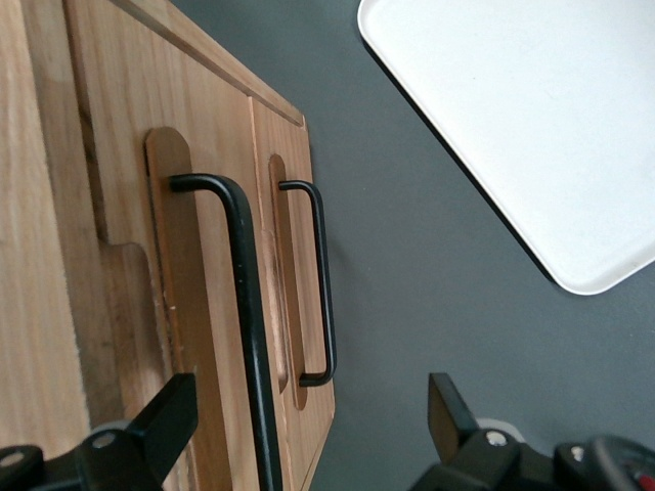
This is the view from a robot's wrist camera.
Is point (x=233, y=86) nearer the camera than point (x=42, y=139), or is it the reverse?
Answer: Point (x=42, y=139).
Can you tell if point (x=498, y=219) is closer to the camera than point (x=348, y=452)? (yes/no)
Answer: Yes.
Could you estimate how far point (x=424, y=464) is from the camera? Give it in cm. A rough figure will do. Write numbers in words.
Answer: Forty-six centimetres.
